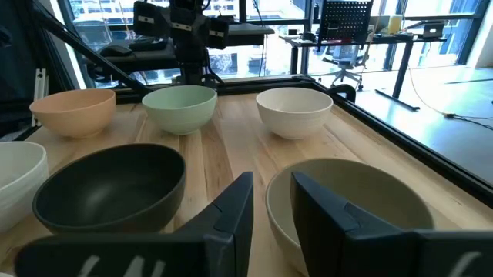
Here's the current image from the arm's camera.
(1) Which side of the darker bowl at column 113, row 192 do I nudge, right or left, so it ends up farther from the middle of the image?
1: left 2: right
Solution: 2
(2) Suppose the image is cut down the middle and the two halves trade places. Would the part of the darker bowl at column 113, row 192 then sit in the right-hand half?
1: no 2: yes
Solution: 2
